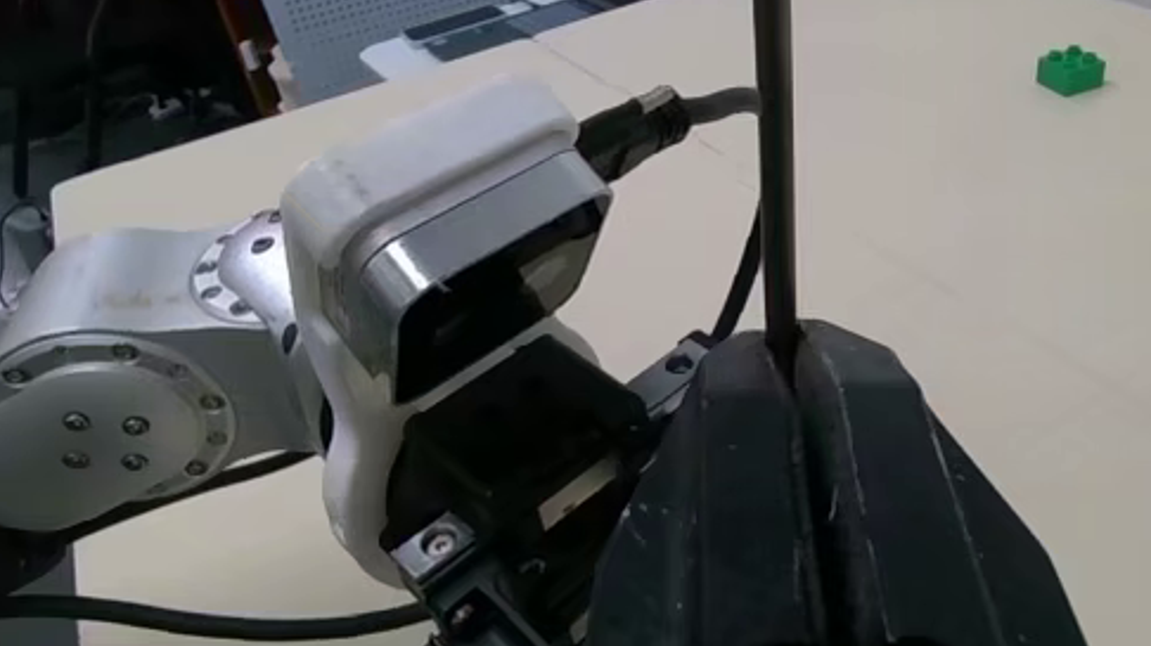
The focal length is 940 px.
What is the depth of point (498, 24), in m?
1.175
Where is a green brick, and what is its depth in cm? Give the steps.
Location: (1069, 72)
Opposite edges: (1038, 70), (1104, 70)
Span in the image = 1104 - 1038 = 66 px
Actual span ≈ 4.0 cm
Depth = focal length * actual span / span in the image = 940 * 4.0 / 66 = 57.0 cm
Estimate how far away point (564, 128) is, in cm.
15.0
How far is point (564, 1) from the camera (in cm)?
122.5
